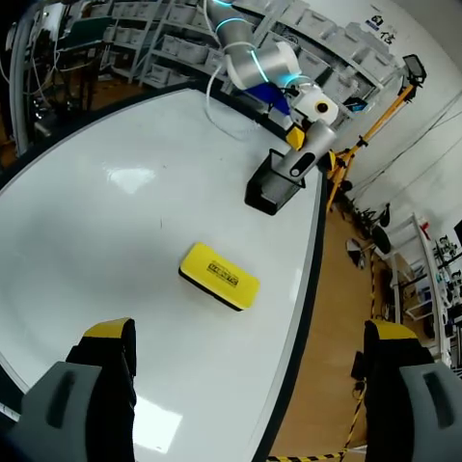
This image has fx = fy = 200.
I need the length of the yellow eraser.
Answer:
10.8 cm
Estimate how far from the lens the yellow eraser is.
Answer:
26.4 cm
